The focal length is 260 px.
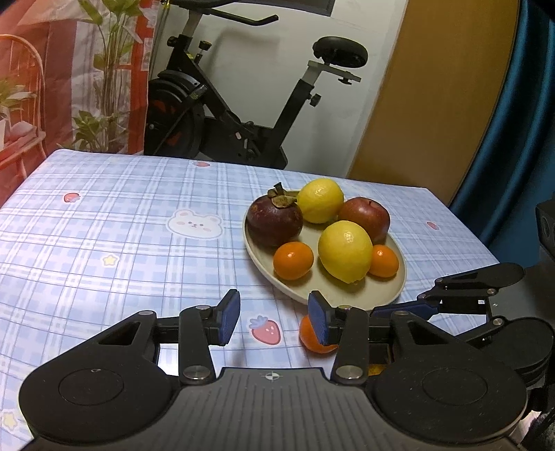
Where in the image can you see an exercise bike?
[222, 134]

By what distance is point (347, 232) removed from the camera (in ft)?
0.802

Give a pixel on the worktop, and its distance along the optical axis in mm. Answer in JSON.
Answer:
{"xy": [121, 226], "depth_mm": 258}

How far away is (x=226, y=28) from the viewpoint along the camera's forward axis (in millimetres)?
984

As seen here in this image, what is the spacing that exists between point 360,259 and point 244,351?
136 millimetres

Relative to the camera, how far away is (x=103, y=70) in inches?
24.15

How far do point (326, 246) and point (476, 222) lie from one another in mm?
607

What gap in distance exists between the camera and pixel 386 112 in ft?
1.809

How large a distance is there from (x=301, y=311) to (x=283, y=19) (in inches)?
50.31

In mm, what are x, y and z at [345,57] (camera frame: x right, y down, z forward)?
(248, -608, 716)

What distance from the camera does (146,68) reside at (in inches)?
31.56

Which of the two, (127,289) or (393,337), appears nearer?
(393,337)

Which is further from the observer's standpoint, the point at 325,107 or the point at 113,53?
the point at 325,107

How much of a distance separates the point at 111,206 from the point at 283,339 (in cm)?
25.7

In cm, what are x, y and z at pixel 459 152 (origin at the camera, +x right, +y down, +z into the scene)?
(49.6, -21.7, 53.3)

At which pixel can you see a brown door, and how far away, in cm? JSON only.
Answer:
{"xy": [430, 94], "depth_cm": 48.2}

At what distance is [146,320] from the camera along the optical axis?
0.088 m

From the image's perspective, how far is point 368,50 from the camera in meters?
0.915

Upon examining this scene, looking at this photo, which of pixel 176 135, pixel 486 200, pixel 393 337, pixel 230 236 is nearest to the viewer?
pixel 393 337

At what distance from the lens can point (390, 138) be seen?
1.922ft
